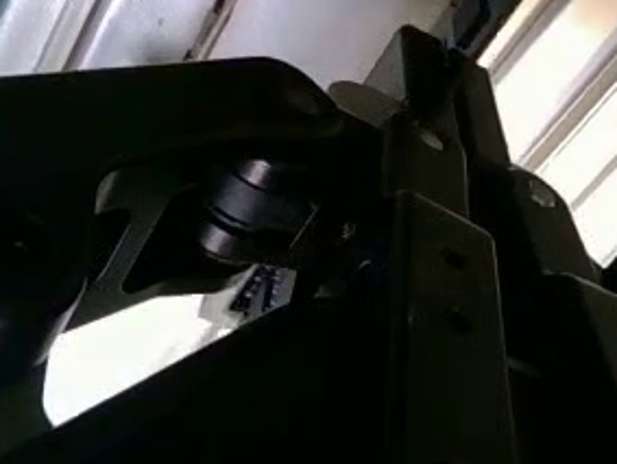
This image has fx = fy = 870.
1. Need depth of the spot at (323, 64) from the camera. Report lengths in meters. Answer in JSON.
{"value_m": 0.181}
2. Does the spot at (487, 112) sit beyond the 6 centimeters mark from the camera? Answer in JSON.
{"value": true}
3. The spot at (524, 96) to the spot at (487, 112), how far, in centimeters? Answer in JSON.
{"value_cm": 6.0}
